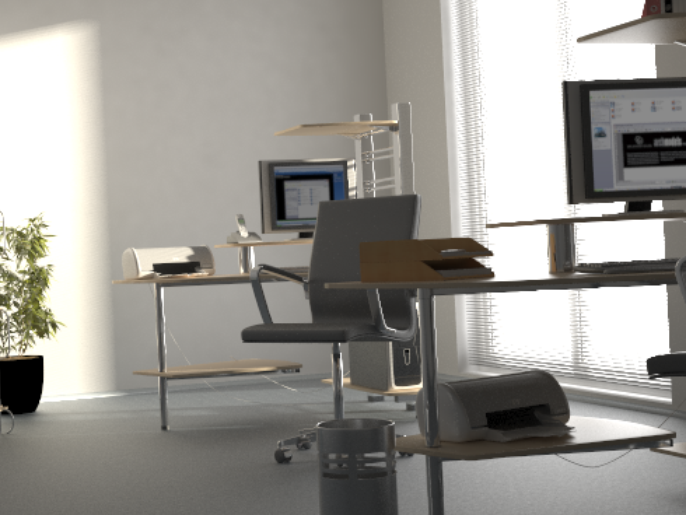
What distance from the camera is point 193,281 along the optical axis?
597cm

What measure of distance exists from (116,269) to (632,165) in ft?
14.5

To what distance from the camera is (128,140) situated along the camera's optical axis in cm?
767

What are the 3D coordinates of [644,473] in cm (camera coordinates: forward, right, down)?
(443, 105, 75)

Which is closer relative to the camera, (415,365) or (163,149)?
(415,365)

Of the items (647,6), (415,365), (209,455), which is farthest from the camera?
(415,365)

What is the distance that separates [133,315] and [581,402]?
9.26 feet

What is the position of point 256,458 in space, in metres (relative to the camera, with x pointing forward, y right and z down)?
(5.04, -0.35, 0.82)

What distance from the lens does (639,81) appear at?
12.7 ft

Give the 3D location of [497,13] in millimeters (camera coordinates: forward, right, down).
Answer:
(7210, 882, -1402)

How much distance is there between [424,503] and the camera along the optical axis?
159 inches

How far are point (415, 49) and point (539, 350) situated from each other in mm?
2202

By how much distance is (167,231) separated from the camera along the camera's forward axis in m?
7.76

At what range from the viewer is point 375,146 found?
835cm

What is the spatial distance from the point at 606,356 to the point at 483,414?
10.7ft

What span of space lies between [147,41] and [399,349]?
2.89 m

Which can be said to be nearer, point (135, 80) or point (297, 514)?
point (297, 514)

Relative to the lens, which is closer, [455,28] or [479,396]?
[479,396]

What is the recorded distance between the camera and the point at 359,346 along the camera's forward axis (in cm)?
632

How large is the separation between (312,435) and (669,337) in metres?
1.85

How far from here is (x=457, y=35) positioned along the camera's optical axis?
765 centimetres

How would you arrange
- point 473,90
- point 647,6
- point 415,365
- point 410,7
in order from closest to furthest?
point 647,6, point 415,365, point 473,90, point 410,7

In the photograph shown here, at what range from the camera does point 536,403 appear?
3.61 m
